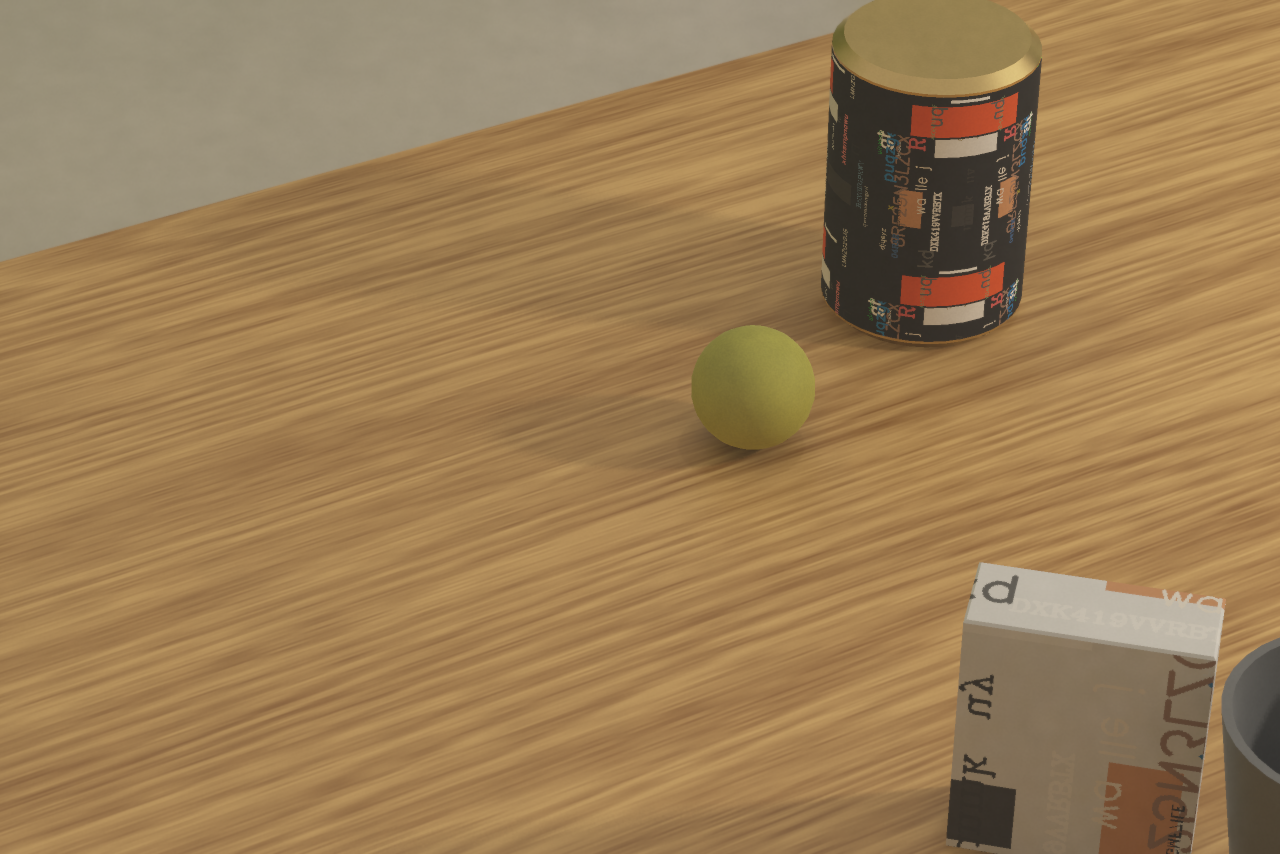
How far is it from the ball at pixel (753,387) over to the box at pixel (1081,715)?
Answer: 22.1 cm
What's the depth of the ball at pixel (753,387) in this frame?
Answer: 113.0 cm
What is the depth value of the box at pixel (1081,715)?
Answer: 95.0 cm
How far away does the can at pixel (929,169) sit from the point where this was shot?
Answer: 116.6 cm
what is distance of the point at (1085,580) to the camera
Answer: 95.8 cm
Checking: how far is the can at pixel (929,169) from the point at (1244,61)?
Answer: 28.1 cm
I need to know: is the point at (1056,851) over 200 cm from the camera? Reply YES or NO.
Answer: NO
